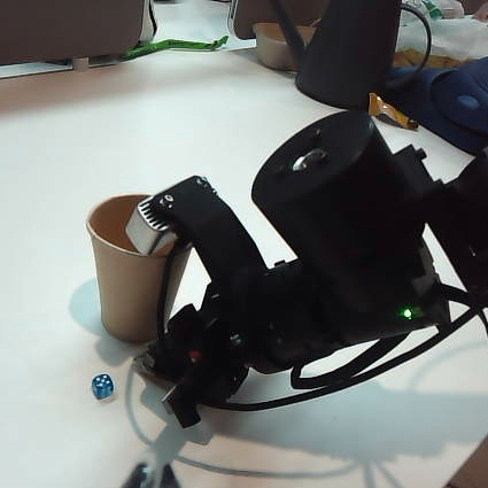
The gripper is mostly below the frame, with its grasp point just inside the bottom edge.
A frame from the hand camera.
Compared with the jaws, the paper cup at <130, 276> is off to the left.
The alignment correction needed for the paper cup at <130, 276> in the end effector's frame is 4 centimeters to the left and 8 centimeters down.
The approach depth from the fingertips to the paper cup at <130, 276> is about 23 centimeters.
